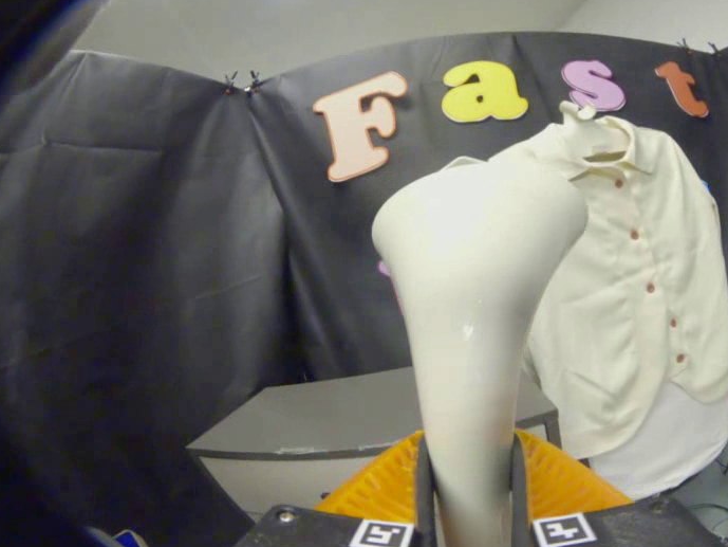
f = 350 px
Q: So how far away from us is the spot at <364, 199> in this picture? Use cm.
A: 83.5 cm
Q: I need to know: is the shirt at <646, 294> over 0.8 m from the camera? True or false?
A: False
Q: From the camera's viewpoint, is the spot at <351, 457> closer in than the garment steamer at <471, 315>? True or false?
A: False
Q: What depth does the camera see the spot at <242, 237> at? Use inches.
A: 30.2 in
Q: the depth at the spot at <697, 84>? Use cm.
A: 59.1 cm
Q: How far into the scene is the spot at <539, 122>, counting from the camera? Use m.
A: 0.733 m
